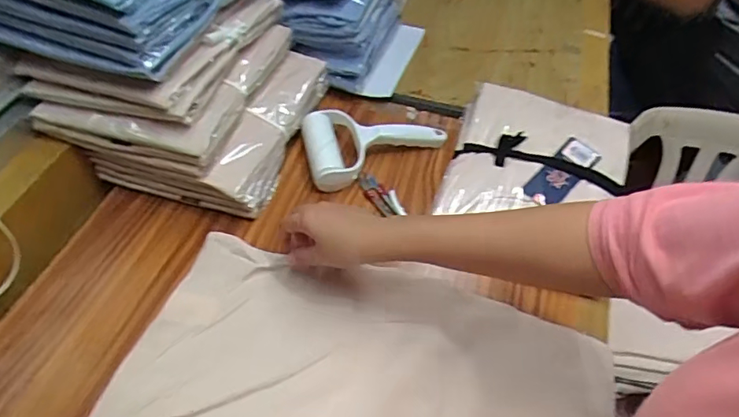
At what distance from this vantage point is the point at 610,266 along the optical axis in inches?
15.63

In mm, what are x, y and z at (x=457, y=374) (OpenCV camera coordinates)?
(88, 165, 519)

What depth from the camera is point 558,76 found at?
2.734 feet

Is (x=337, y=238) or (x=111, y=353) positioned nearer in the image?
(x=337, y=238)

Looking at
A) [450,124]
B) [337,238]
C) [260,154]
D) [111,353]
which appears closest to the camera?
[337,238]

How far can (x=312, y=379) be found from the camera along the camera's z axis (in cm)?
50.7

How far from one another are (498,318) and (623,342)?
335 mm

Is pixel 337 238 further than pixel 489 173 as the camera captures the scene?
No

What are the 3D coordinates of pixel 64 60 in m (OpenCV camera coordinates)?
(-0.316, -0.153, 0.549)

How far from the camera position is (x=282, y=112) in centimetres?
68.1

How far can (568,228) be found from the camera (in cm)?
42.2

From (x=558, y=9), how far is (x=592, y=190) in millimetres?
468

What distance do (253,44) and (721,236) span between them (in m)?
0.54

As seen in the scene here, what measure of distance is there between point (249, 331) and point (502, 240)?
272mm

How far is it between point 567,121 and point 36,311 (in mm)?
669

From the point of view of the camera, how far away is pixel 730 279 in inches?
11.79

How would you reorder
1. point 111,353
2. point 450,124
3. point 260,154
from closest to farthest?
point 111,353
point 260,154
point 450,124

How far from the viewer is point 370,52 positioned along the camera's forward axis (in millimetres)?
778

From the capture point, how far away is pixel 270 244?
65.6cm

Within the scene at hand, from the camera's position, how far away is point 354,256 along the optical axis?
1.634 feet

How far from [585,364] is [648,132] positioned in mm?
612

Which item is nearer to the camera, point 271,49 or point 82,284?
point 82,284

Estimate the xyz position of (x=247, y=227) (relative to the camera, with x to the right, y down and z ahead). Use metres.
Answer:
(-0.150, 0.023, 0.644)
